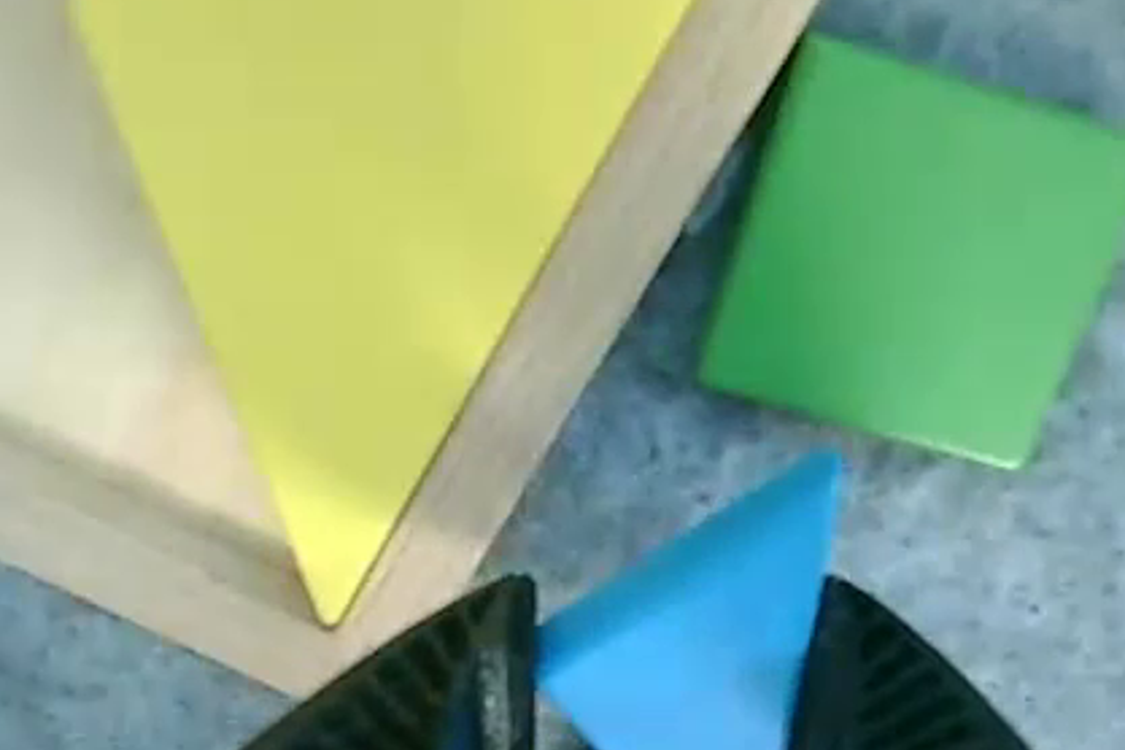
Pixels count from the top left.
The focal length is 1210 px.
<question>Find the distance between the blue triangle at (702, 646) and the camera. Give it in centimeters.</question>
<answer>Somewhere near 11.0 centimeters.</answer>
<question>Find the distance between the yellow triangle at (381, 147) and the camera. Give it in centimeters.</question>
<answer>Somewhere near 11.5 centimeters.</answer>
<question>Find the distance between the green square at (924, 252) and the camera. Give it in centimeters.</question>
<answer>Somewhere near 11.8 centimeters.</answer>
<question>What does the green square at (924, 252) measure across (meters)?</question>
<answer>0.036 meters</answer>
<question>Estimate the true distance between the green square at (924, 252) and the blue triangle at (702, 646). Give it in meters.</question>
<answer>Around 0.043 meters.</answer>
